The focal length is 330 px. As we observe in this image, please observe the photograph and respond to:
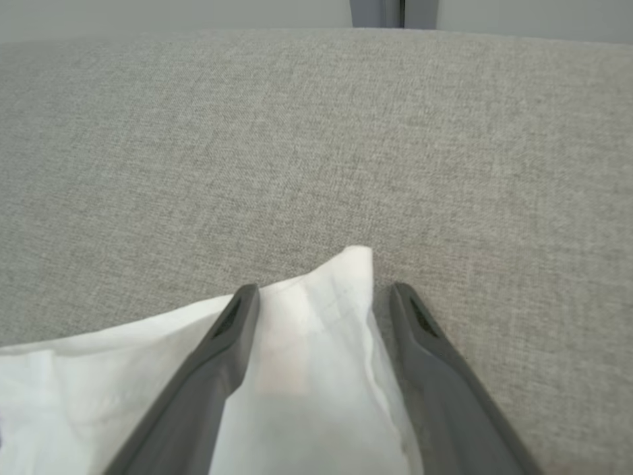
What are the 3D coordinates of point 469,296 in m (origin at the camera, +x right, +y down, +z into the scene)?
(0.051, 0.020, 0.108)

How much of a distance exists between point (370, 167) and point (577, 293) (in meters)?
0.084

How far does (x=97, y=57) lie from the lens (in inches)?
7.99

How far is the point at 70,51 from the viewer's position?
0.212m

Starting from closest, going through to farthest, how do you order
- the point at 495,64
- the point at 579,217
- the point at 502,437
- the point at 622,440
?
the point at 502,437 < the point at 622,440 < the point at 579,217 < the point at 495,64

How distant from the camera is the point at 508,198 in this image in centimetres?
12.0

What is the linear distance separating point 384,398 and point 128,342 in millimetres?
91

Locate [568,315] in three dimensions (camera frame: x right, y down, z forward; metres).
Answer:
(0.080, 0.025, 0.101)

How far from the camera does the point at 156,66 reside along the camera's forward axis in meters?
0.189

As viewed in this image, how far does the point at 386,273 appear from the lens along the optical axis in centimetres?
11.5

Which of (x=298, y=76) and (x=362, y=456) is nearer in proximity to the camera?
(x=362, y=456)

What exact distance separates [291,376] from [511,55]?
162 mm

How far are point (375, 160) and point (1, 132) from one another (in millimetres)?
227

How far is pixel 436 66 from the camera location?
0.148 m

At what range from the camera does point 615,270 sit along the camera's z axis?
0.104 metres

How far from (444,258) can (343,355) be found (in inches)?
1.91

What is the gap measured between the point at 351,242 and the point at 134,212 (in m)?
0.098

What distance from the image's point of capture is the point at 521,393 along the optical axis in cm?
9.4

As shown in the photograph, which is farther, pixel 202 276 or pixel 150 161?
pixel 150 161

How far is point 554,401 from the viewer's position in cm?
9.2

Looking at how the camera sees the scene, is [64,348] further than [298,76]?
No

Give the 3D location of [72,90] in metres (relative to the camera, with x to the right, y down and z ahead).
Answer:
(-0.150, -0.091, 0.194)

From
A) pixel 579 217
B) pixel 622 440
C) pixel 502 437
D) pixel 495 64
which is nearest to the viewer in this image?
pixel 502 437
